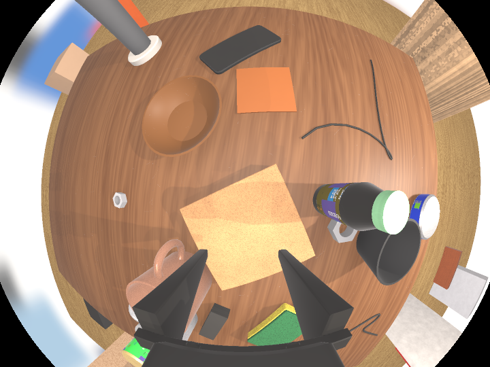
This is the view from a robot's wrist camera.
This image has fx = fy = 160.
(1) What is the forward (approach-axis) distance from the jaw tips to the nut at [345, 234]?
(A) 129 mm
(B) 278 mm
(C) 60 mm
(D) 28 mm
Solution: C
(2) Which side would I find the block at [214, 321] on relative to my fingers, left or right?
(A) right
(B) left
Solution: B
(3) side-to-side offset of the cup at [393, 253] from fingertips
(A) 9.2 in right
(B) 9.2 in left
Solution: A
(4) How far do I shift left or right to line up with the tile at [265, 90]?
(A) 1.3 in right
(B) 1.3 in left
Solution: A
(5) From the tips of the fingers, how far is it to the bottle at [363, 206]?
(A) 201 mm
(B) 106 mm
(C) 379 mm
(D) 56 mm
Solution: B
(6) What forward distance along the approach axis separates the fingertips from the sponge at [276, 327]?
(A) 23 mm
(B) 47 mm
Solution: B
